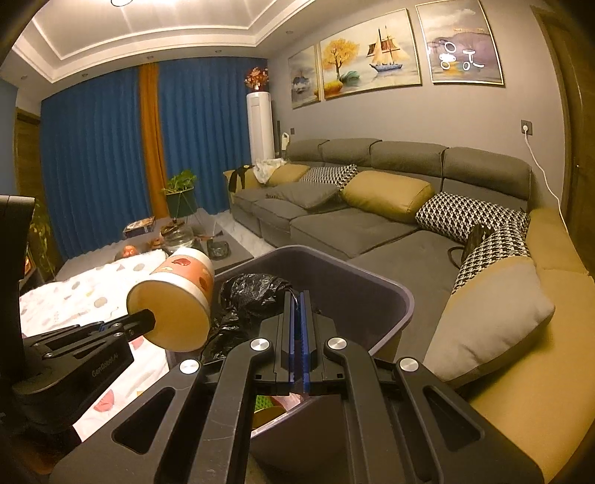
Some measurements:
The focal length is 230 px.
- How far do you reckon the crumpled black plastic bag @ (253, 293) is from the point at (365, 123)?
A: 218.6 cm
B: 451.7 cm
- A
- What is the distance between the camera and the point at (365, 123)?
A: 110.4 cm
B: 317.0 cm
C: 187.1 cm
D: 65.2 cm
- C
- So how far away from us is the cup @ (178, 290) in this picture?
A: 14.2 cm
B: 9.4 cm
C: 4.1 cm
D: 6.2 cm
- A
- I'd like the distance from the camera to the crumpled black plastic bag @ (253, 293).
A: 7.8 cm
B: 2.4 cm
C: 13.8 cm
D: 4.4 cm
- C
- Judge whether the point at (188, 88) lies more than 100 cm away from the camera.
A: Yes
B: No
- A
